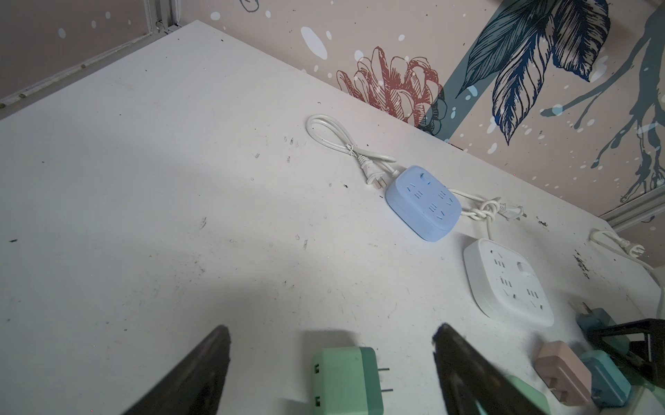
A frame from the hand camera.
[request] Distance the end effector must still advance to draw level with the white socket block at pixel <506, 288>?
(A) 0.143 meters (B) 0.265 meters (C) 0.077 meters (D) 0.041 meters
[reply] A
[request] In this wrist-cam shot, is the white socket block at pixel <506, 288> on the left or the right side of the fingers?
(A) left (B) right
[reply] B
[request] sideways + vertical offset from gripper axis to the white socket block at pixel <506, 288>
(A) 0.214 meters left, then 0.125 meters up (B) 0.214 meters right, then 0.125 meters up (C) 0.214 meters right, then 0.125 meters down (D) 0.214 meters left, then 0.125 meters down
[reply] C
